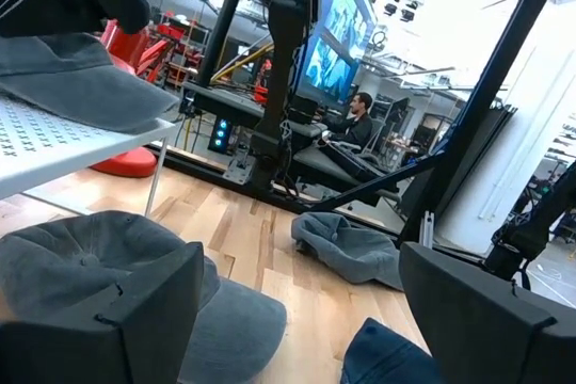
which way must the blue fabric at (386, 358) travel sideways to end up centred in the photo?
left
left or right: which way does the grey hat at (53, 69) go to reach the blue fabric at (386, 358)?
right
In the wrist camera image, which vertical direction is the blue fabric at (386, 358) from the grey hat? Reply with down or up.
down
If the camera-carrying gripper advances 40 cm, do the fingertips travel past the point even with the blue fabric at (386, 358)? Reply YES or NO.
YES.
